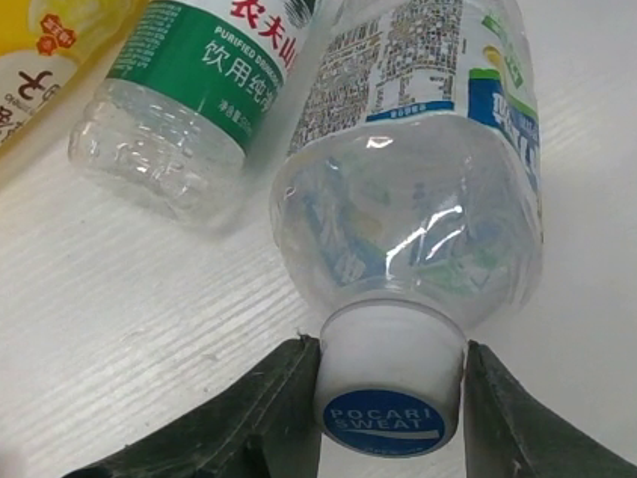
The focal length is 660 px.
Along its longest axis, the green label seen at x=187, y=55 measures 58 millimetres.
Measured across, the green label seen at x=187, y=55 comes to 36 millimetres.
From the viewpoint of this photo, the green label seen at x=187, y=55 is 247 millimetres away.
